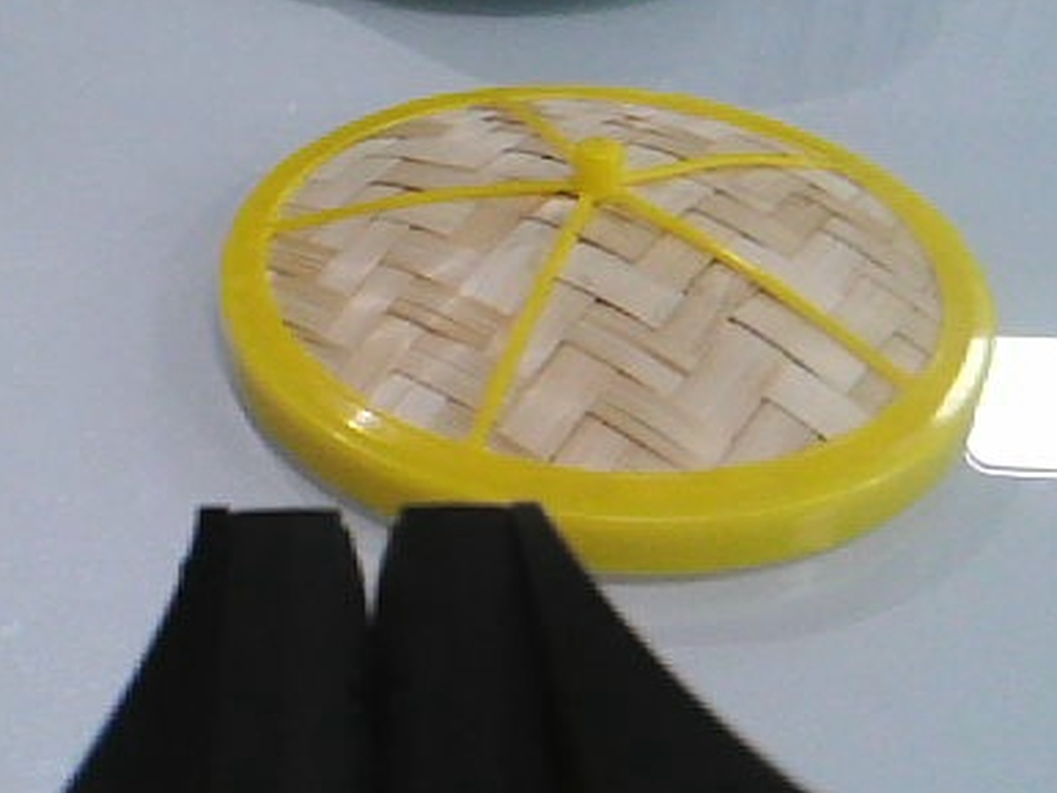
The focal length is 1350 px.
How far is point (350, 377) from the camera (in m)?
0.350
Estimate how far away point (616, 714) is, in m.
0.082
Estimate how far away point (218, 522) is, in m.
0.109
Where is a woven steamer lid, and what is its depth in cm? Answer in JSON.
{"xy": [643, 314], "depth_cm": 35.4}
